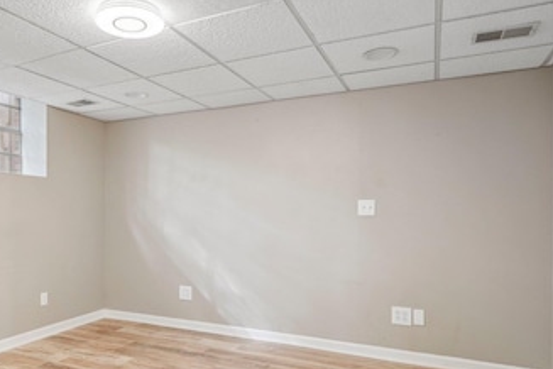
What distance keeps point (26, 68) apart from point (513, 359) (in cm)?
434

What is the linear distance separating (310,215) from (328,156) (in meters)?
0.57

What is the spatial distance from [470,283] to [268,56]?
240cm

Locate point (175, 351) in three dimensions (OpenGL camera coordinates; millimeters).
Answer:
(-957, -1550, -3528)

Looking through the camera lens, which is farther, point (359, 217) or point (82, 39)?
point (359, 217)

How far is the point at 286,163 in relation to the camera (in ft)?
13.3

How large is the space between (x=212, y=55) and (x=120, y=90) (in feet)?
3.70

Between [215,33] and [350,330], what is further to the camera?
[350,330]

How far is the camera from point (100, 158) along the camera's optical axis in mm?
4590

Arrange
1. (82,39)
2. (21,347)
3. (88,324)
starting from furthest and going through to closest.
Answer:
(88,324) → (21,347) → (82,39)

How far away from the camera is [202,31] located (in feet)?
8.09

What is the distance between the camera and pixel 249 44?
8.88 ft

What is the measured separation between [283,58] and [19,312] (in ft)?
10.7

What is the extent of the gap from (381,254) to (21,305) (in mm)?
3385

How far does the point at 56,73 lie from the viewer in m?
2.99

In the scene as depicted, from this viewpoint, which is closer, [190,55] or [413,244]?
[190,55]

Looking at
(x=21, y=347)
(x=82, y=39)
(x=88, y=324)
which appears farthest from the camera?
(x=88, y=324)

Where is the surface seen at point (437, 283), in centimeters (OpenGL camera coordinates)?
(128, -84, -360)

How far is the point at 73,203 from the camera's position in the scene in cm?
416

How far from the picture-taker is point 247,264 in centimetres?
407

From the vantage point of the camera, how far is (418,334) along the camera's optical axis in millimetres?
3596

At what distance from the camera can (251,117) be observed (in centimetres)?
419

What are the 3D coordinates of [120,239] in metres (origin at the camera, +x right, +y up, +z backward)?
(-1.87, -0.66, -4.52)
